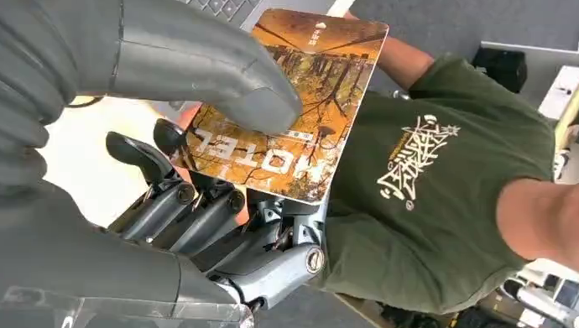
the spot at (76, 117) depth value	15.7 inches
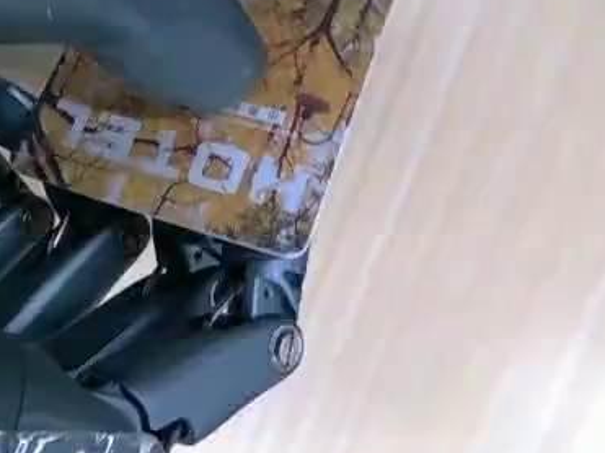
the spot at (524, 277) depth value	10.5 inches
